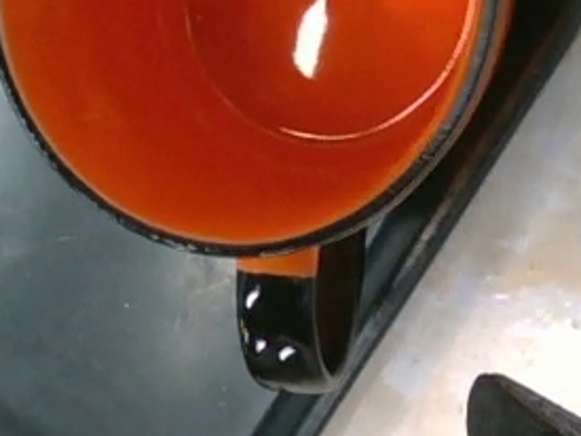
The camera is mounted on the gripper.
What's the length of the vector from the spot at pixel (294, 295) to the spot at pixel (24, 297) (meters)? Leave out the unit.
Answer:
0.130
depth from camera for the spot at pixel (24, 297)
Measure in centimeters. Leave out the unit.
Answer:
27.0
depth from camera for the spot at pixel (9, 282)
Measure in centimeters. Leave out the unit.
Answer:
27.1
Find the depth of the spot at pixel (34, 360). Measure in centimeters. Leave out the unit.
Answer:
27.4
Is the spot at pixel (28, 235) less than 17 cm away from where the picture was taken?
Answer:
no
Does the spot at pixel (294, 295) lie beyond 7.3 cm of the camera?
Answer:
yes
